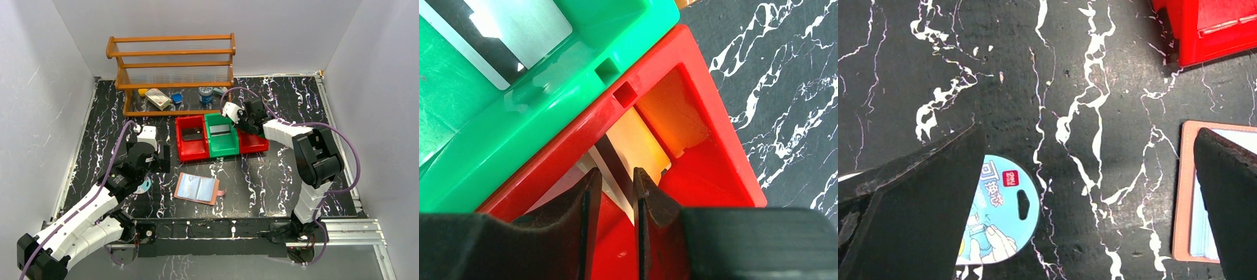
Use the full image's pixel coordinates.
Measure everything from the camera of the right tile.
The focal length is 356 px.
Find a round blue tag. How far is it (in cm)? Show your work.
Position in the image: (1001, 208)
Edges: (991, 263), (1017, 165)
Span in the image = √((1017 − 991)² + (263 − 165)²) = 101 px
True span ≈ 7.5 cm
Distance from the camera = focal length × true span / span in the image = 356 × 7.5 / 101 = 26.4 cm
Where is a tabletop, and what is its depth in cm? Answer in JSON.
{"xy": [874, 15], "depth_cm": 27.8}
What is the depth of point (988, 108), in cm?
27.4
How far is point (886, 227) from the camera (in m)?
0.080
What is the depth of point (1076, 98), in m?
0.276
